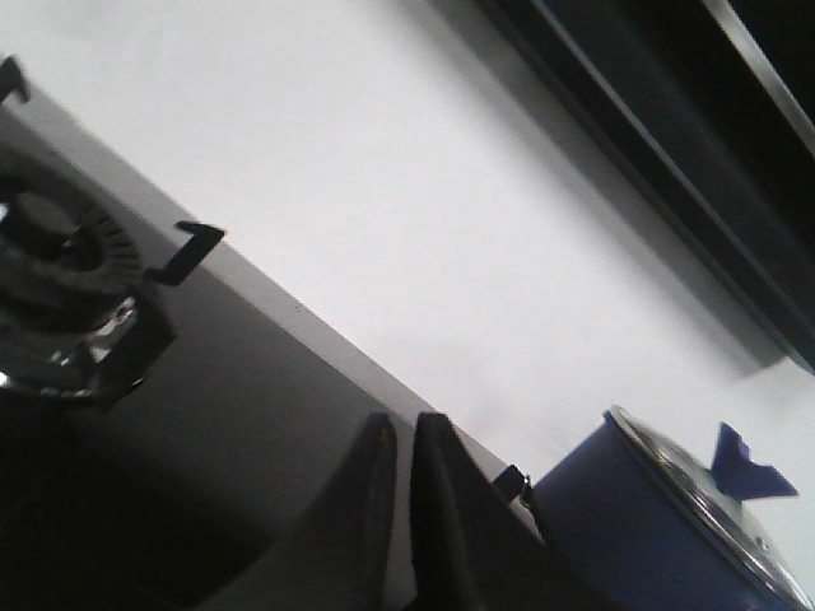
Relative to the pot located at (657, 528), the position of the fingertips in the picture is higher.
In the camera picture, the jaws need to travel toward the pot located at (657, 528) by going down.
